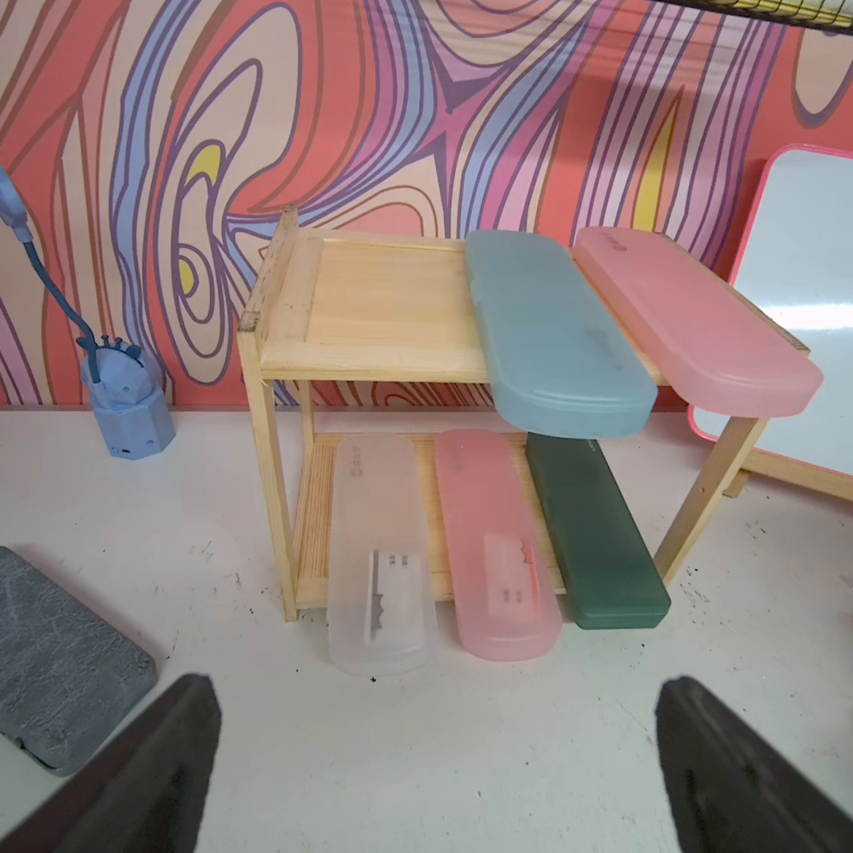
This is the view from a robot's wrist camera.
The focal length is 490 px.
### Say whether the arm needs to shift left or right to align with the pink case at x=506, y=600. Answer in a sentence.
For the pink case at x=506, y=600, it's right.

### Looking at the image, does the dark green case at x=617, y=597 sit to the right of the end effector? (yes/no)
yes

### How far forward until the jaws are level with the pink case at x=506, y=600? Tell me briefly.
About 0.204 m.

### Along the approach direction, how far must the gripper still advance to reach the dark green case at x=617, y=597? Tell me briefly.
The dark green case at x=617, y=597: 0.209 m.

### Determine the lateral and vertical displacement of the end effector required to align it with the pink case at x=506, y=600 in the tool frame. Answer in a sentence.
In the gripper frame, pointing the fingers straight at the pink case at x=506, y=600 calls for a shift of 0.046 m right and 0.180 m down.

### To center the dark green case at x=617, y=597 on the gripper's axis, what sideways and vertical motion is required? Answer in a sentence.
The gripper should go 0.130 m right and 0.181 m down.

